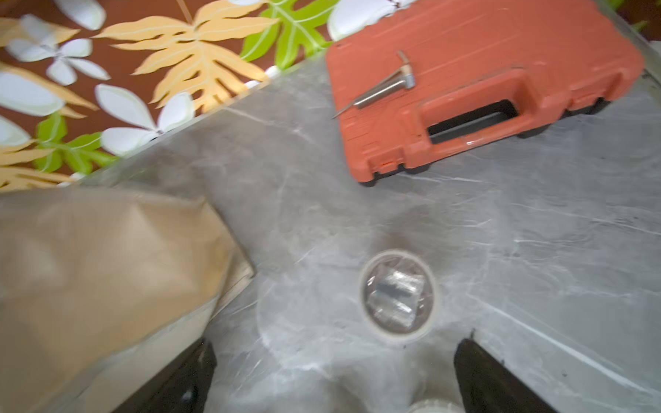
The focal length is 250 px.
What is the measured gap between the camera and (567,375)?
0.202 m

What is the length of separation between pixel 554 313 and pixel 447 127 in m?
0.193

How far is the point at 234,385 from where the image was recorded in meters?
0.288

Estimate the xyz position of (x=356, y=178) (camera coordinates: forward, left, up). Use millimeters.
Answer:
(287, -30, 30)

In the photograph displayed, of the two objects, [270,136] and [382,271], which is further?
[270,136]

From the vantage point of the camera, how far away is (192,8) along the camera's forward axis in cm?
36.1

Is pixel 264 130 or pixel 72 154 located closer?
pixel 264 130

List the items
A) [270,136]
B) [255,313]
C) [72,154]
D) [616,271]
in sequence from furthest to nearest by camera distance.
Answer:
[72,154]
[270,136]
[255,313]
[616,271]

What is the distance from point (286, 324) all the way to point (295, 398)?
69 mm

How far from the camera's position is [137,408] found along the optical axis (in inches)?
2.46

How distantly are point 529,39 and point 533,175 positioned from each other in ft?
0.412

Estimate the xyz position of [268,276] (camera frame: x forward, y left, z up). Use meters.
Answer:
(0.319, 0.079, -0.084)

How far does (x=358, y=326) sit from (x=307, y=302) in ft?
0.212

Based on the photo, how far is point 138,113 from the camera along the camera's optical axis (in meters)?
0.477

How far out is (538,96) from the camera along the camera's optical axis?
22.7 cm

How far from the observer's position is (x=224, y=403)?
0.285m

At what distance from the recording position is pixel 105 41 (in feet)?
1.212

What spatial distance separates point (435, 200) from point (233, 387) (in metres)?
0.308

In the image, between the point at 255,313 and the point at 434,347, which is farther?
the point at 255,313

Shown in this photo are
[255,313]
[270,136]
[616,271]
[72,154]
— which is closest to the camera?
[616,271]

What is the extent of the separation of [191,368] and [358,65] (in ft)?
1.053

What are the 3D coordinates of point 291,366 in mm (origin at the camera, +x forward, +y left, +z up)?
(274, 43, -166)

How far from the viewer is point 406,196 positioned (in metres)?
0.295
